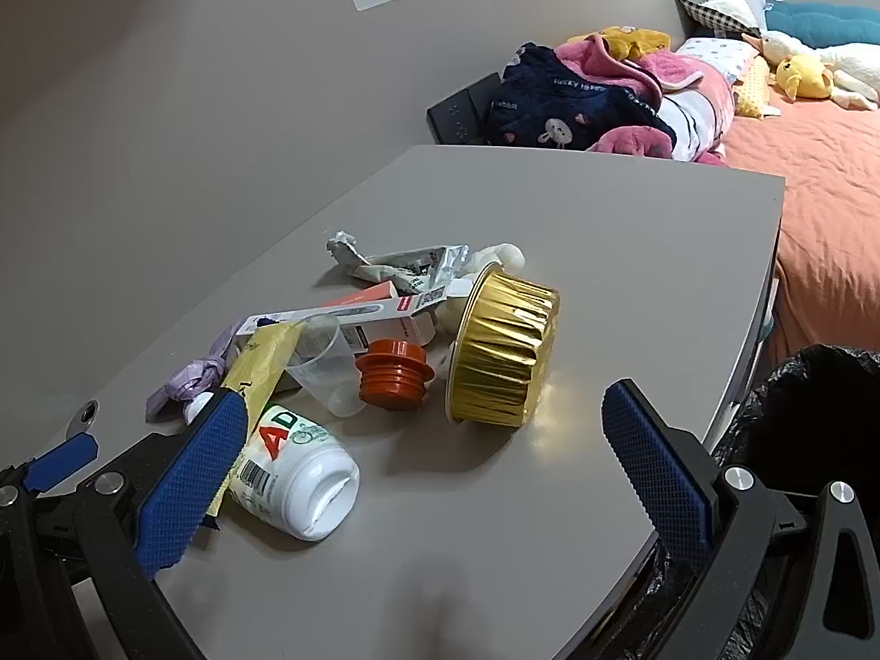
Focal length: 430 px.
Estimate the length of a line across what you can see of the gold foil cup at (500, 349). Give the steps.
Physical size ≈ 6.7 cm
Edges: (483, 421), (519, 278)
Apparent size = √((519 - 483)² + (421 - 278)²) = 147 px
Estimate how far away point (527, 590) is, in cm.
14.0
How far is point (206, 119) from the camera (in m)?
0.433
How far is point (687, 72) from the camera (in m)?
0.669
